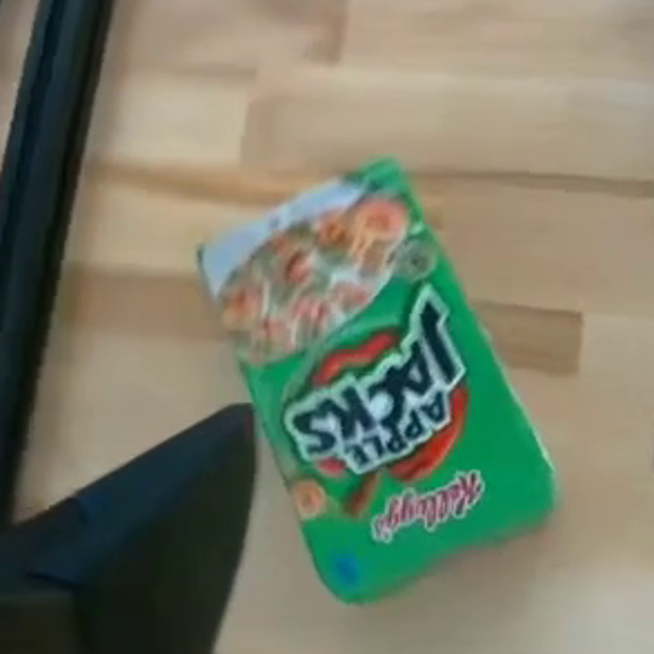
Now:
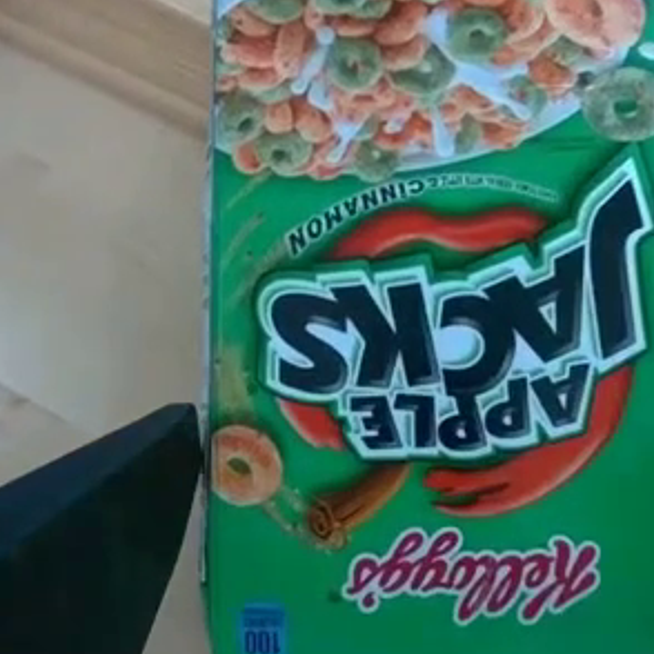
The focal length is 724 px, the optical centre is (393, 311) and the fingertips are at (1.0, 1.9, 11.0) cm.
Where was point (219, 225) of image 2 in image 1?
[254, 394]
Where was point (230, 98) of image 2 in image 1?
[236, 334]
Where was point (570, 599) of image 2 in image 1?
[475, 498]
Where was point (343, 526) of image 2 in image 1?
[362, 506]
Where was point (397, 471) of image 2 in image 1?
[375, 473]
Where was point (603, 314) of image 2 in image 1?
[440, 364]
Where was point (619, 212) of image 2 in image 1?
[429, 313]
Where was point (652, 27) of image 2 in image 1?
[414, 215]
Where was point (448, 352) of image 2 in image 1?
[377, 411]
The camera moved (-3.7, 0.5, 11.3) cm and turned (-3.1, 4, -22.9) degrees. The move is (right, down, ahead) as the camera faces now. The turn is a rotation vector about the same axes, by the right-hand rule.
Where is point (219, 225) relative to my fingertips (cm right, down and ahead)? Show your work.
In image 1: (254, 394)
Lens distortion: small
Without the rotation = (254, 394) rotated by (3.1, -4, 22.9) degrees = (188, 285)
Parallax in y = 285 - 225 = 60 px
Pixels from centre = 285 - 311 = -26 px
Depth = (focal length × move down - pixels from centre × move ahead) / parallax = (724 × 0.5 - (-26) × 11.3) / 60 = (362 - (-293.8)) / 60 = 655.8 / 60 = 10.9 cm
Right of the camera = (x - centre x) × depth / focal length = (219 - 393) × 10.9 / 724 = -2.6 cm
Down from the camera = (y - centre y) × depth / focal length = (225 - 311) × 10.9 / 724 = -1.3 cm
From the fingertips = (right, down, depth) - fingertips = (-2.6, -1.3, 10.9) - (1.0, 1.9, 11.0) = (-3.6, -3.2, -0.1) cm
Is that point where the fingertips would close? no
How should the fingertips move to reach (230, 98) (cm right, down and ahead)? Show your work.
In image 1: (236, 334)
Lens distortion: small
Without the rotation = (236, 334) rotated by (3.1, -4, 22.9) degrees = (194, 222)
Parallax in y = 222 - 98 = 124 px
Pixels from centre = 222 - 311 = -89 px
Depth = (focal length × move down - pixels from centre × move ahead) / parallax = (724 × 0.5 - (-89) × 11.3) / 124 = (362 - (-1005.7)) / 124 = 1367.7 / 124 = 11.0 cm
Right of the camera = (x - centre x) × depth / focal length = (230 - 393) × 11.0 / 724 = -2.5 cm
Down from the camera = (y - centre y) × depth / focal length = (98 - 311) × 11.0 / 724 = -3.2 cm
From the fingertips = (right, down, depth) - fingertips = (-2.5, -3.2, 11.0) - (1.0, 1.9, 11.0) = (-3.5, -5.1, 0.0) cm
Is that point where the fingertips would close? no
